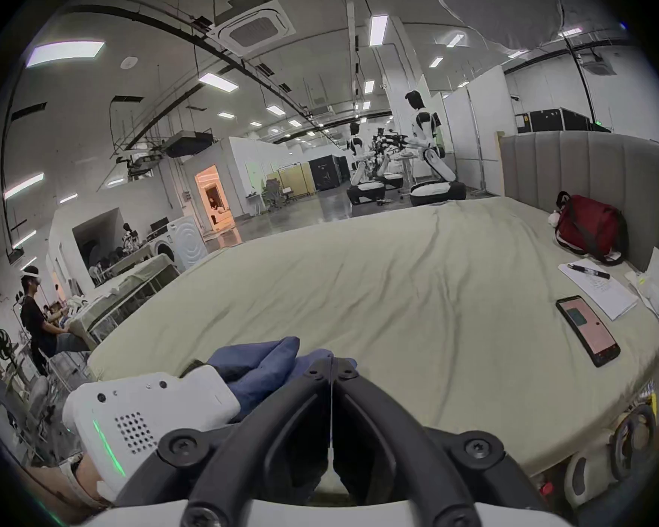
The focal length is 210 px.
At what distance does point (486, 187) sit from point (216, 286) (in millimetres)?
3618

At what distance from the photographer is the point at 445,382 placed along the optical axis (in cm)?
22.7

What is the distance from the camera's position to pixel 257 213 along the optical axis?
698.6 centimetres

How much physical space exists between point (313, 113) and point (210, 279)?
29.165 ft

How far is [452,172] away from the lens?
7.125 feet

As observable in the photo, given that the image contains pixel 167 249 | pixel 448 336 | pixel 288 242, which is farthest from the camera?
pixel 167 249

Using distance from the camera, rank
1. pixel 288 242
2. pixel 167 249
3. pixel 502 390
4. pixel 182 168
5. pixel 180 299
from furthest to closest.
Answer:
1. pixel 182 168
2. pixel 167 249
3. pixel 288 242
4. pixel 180 299
5. pixel 502 390

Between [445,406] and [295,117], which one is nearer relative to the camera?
[445,406]

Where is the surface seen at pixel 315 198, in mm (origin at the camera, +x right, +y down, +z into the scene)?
(-446, -2114, 6680)

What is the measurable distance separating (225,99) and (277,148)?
2975 mm

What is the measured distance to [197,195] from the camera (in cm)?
685.7

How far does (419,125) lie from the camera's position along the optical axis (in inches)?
78.65

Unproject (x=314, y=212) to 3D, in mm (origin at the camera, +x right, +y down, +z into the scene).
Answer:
(-337, -1131, 4622)

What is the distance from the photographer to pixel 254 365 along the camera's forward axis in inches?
9.51

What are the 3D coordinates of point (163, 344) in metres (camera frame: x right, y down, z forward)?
(-0.481, 0.227, 0.461)

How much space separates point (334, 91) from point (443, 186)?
297.65 inches

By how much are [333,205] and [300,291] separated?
4.326 metres

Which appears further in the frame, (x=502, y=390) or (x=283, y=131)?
(x=283, y=131)

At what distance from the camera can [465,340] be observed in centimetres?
27.4

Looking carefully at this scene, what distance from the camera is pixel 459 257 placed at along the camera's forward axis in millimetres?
489

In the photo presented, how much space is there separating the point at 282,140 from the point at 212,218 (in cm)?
409.8

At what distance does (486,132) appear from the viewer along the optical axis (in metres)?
2.061

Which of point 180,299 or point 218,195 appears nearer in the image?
point 180,299
